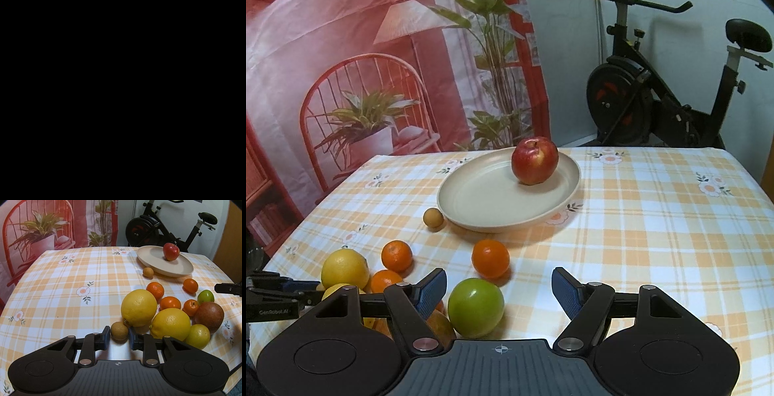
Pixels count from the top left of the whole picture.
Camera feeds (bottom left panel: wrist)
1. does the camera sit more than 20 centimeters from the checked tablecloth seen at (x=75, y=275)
Yes.
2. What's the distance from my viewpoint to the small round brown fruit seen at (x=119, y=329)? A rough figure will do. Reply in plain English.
Roughly 15 centimeters.
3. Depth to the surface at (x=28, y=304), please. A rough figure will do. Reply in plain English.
It's roughly 20 centimeters from the lens.
